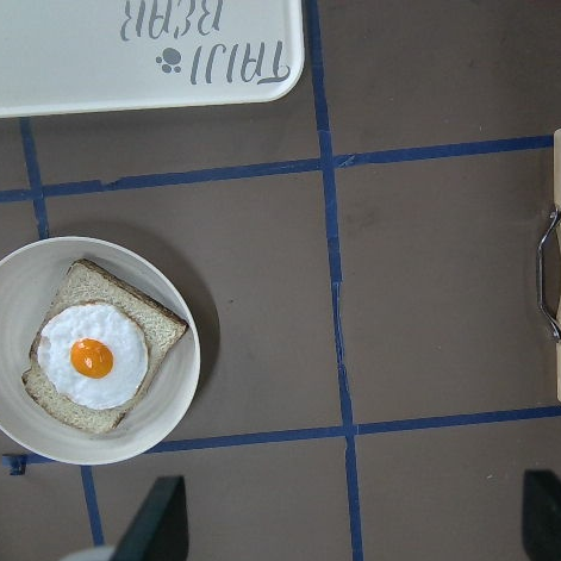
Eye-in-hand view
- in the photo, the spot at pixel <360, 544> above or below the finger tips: Below.
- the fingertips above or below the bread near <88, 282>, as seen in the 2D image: Below.
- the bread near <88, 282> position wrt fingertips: Left by 0.195m, up by 0.027m, forward by 0.301m.
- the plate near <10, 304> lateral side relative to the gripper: Left.
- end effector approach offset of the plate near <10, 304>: 0.314m.
